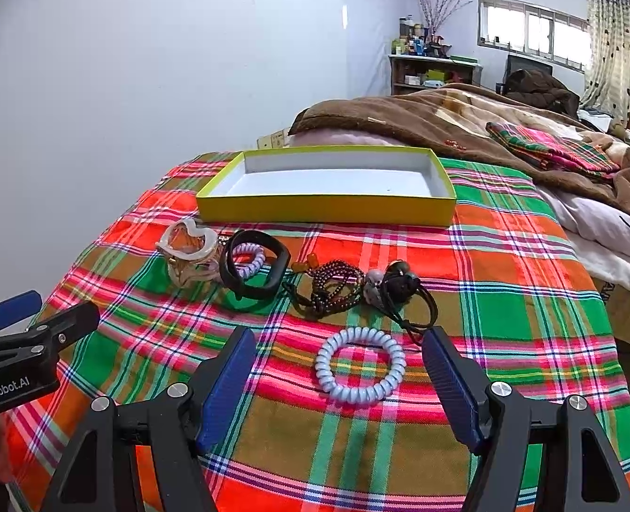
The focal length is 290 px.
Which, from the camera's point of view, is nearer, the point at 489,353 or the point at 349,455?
the point at 349,455

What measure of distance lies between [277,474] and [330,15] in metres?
1.912

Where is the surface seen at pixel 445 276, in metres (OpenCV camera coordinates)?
(0.105, 0.016, 0.218)

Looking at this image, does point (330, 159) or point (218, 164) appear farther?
point (218, 164)

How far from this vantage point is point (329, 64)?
1.449 meters

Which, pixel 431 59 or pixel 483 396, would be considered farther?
pixel 431 59

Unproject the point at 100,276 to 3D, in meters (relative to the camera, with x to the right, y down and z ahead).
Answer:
(-0.247, 0.023, 0.264)

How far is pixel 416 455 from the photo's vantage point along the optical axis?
12.0 centimetres

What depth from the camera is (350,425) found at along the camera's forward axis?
13.9 cm

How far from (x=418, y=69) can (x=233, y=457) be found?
8.737 feet

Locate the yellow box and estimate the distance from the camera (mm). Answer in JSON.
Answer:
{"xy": [325, 210], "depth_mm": 285}

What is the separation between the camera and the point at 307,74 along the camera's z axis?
135.9 cm

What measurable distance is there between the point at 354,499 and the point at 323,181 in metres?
0.345

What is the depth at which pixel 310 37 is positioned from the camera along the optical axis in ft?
4.085

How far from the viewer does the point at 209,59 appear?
90.0 centimetres

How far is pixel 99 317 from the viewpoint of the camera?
14.1 centimetres

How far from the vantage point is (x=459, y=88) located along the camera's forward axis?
1372 millimetres

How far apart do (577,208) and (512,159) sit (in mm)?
183
